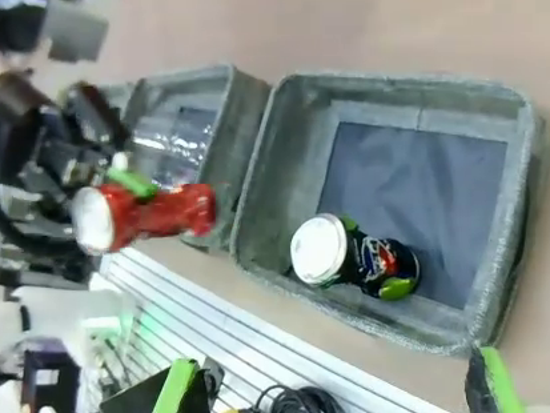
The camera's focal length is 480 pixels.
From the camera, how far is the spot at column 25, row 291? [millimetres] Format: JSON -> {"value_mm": 992}
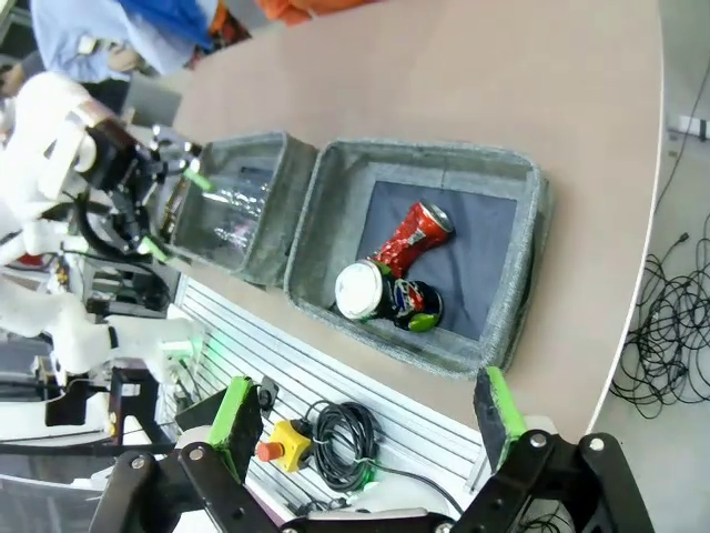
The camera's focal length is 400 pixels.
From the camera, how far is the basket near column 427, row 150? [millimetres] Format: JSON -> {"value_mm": 420}
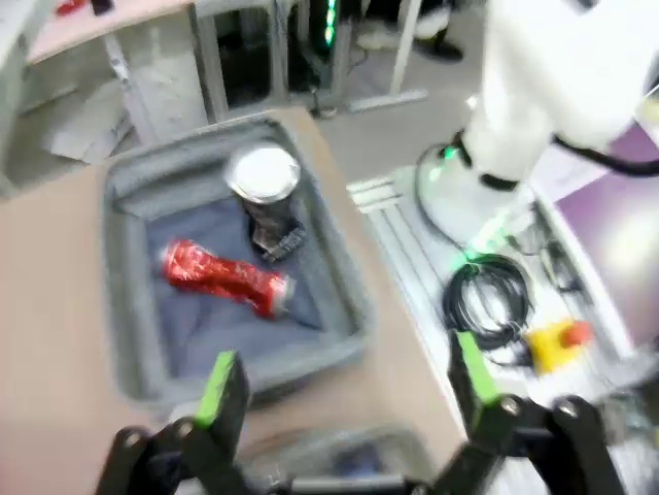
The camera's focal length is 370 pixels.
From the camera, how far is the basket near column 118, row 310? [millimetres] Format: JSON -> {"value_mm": 302}
